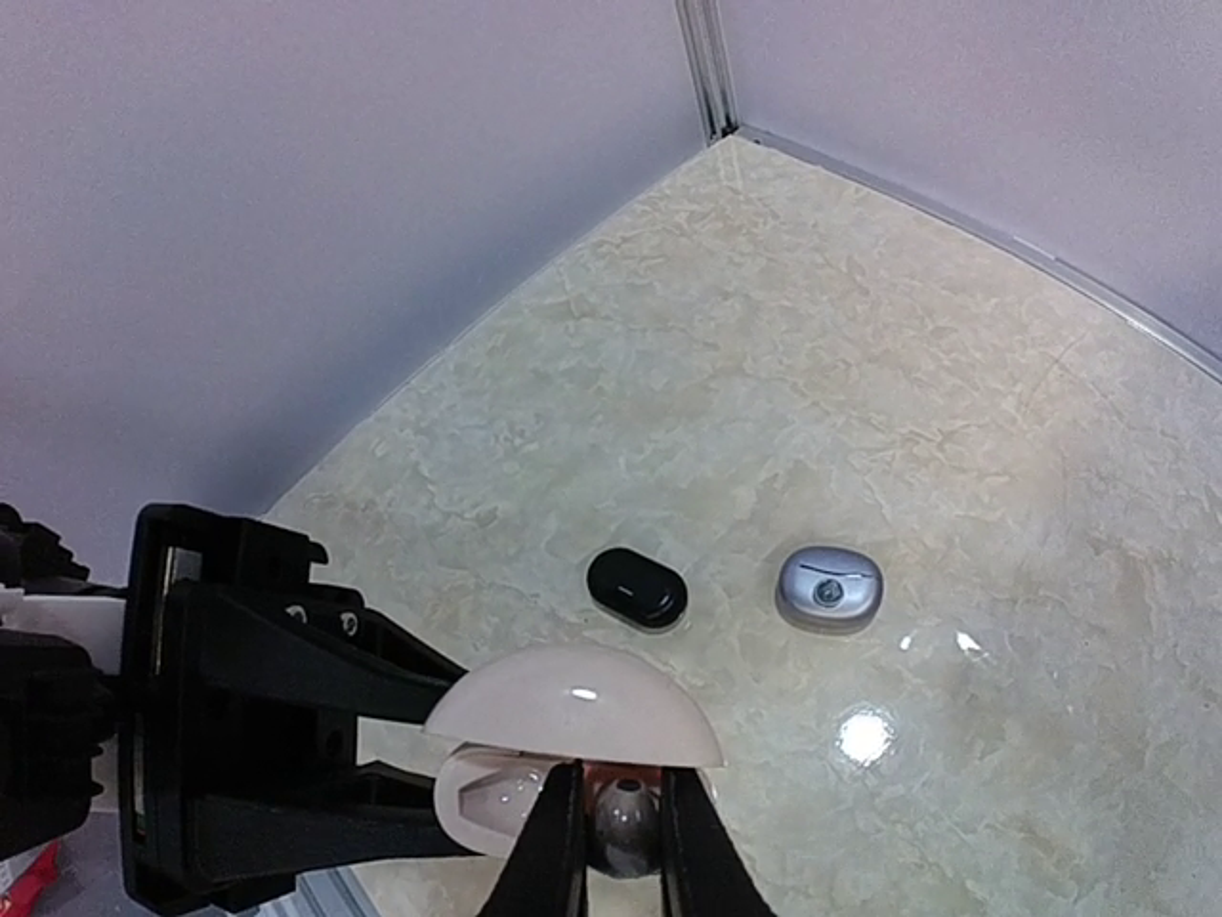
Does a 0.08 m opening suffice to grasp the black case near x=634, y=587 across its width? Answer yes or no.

yes

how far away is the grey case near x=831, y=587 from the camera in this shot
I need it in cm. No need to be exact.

35 cm

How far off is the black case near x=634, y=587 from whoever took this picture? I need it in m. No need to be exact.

0.39 m

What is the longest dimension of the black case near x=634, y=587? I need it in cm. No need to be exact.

7 cm

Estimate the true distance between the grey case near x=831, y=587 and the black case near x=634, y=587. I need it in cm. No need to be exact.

12 cm

